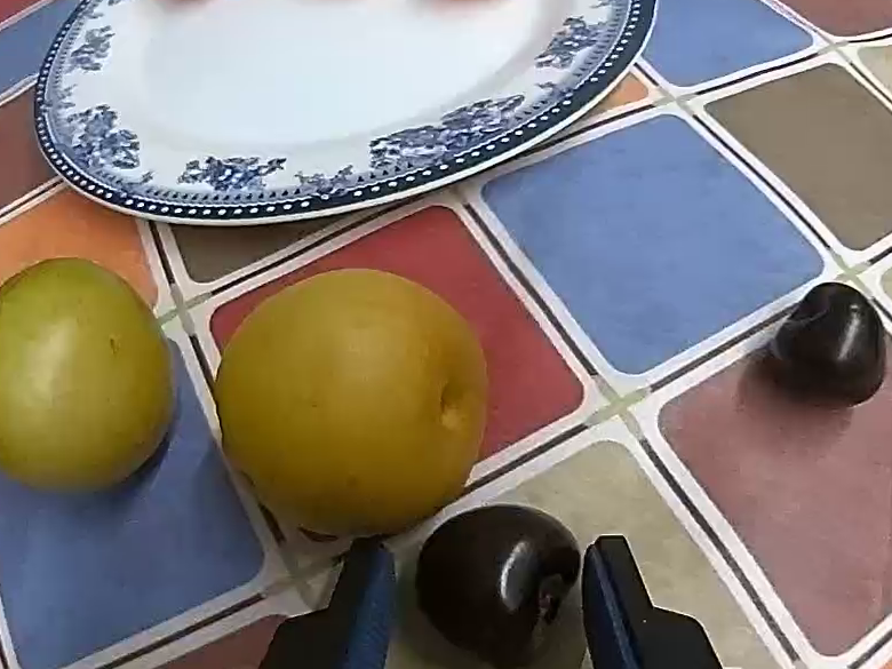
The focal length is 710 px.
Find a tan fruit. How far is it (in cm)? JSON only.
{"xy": [352, 388], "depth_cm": 10.8}
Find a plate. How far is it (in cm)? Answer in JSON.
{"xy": [283, 94], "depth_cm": 19.8}
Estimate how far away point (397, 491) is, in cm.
11.2
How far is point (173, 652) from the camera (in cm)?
12.7
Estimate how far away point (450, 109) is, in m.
0.186
